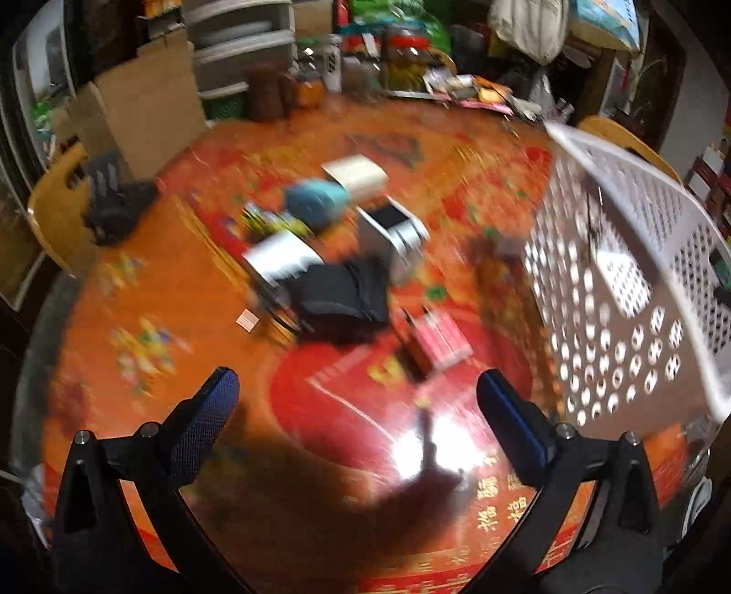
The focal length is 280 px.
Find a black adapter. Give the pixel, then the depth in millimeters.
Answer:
(343,293), 167 millimeters

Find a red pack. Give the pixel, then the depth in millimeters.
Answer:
[438,343], 165 millimeters

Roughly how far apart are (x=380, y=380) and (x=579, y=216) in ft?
0.566

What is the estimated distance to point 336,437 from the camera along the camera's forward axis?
6.36 inches

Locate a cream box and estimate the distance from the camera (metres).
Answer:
(357,176), 0.281 metres

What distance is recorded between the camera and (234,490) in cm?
13.4

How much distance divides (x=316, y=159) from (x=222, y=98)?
0.371 meters

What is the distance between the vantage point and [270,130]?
1.418 ft

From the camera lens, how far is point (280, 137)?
408 mm

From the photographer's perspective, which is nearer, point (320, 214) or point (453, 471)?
point (453, 471)

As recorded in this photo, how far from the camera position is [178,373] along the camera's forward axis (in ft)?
0.588

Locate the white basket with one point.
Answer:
(639,274)

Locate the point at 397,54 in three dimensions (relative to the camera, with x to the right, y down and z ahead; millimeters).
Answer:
(89, -542, 472)

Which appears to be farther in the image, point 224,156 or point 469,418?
point 224,156

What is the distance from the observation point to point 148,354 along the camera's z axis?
18.6cm

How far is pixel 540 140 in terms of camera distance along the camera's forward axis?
0.468m

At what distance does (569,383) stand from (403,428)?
122mm

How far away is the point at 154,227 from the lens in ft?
0.926

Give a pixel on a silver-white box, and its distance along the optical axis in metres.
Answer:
(392, 229), 0.190 metres

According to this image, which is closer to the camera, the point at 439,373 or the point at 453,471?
the point at 453,471

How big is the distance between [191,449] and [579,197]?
0.728 feet

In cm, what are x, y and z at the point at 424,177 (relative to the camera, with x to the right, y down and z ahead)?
(8.5, -14.3, 33.3)

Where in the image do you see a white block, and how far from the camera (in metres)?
(283,256), 0.210 metres
